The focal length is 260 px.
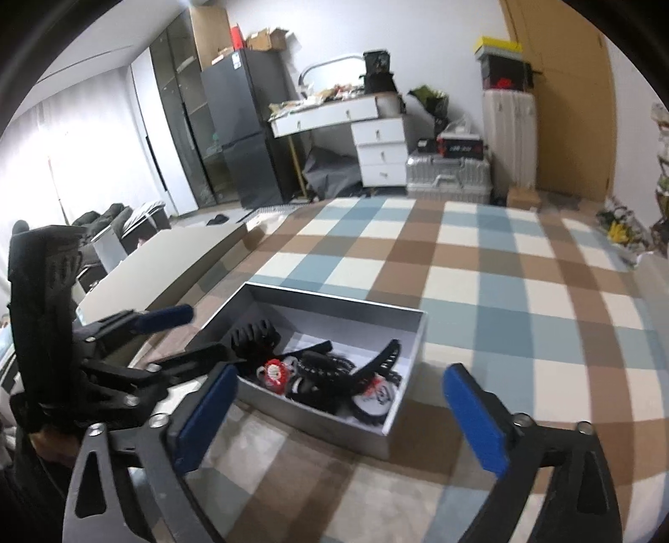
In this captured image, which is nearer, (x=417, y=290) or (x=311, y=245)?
(x=417, y=290)

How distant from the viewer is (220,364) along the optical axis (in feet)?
0.324

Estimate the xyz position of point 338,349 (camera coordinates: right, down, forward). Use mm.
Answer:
(4, 75, 245)

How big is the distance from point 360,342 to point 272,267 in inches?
8.78

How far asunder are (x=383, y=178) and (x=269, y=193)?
0.971 metres

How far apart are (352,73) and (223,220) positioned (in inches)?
65.18

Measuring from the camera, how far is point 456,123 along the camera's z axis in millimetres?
1346

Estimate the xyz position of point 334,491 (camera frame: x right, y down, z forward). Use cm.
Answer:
(-0.1, 15.5, 13.5)

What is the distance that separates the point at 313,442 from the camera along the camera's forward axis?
172 millimetres

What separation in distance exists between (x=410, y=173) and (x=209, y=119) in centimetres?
193.8

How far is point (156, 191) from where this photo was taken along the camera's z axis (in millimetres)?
2674

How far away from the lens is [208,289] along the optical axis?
394mm

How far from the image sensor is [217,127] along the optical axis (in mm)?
1829

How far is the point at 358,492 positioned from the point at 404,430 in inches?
2.36

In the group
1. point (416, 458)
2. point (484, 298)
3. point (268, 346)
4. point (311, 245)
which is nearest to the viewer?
point (416, 458)

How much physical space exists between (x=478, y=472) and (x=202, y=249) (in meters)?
0.492

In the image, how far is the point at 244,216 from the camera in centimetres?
216.9

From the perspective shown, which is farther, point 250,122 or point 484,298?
point 250,122

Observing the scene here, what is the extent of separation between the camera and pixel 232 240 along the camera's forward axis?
0.455 metres

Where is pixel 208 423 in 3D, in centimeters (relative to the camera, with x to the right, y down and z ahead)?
(-4.5, 5.2, 7.2)

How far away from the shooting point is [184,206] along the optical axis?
275.6 centimetres

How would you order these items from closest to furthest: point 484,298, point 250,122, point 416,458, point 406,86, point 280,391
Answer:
1. point 416,458
2. point 280,391
3. point 484,298
4. point 406,86
5. point 250,122
